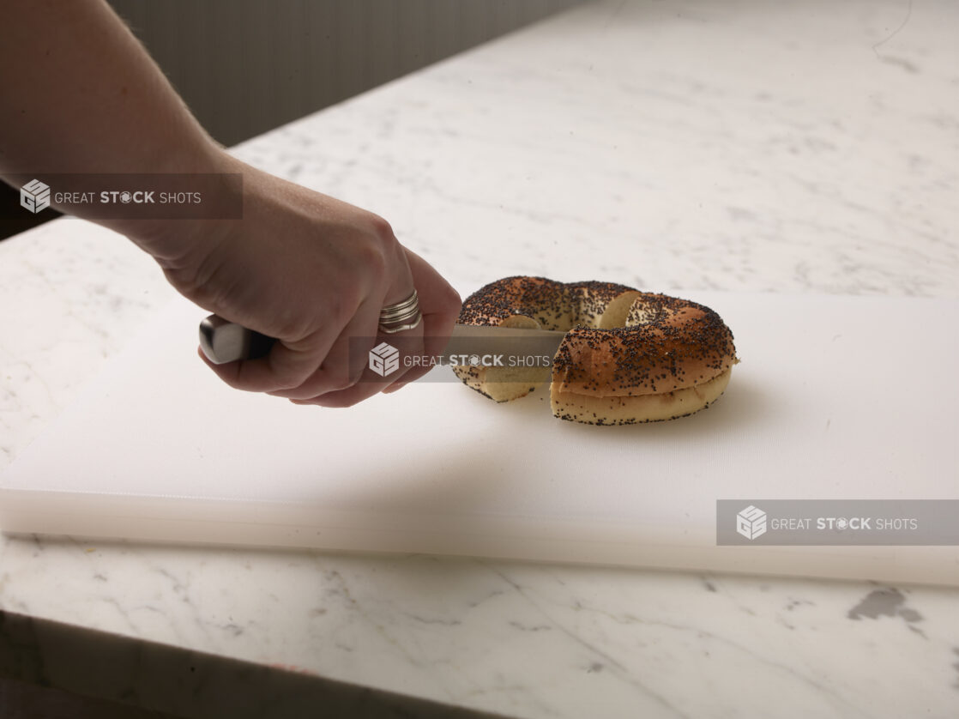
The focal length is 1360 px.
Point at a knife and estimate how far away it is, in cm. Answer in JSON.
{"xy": [461, 341], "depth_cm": 54.7}
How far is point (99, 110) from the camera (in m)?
0.384
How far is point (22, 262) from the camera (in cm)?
70.9
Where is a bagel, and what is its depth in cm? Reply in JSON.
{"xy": [606, 349], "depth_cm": 53.1}
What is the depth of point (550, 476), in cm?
50.4
